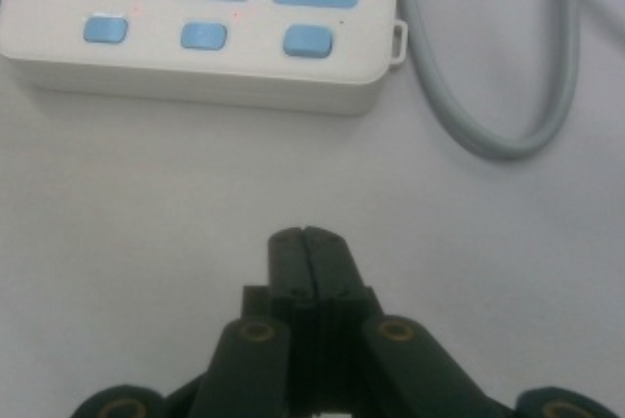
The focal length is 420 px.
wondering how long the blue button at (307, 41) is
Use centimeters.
1.8 cm.
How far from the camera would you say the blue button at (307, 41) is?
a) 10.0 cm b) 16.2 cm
b
